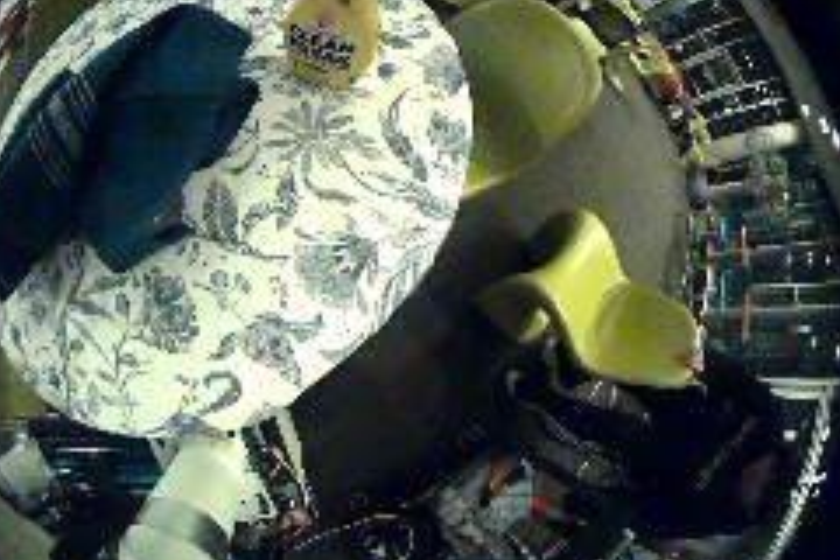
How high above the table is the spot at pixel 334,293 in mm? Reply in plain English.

The spot at pixel 334,293 is 0 millimetres above the table.

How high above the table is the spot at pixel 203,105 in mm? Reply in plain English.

Relative to the table, the height of the spot at pixel 203,105 is 97 millimetres.

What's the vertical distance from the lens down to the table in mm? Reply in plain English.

The lens's height over the table is 277 millimetres.

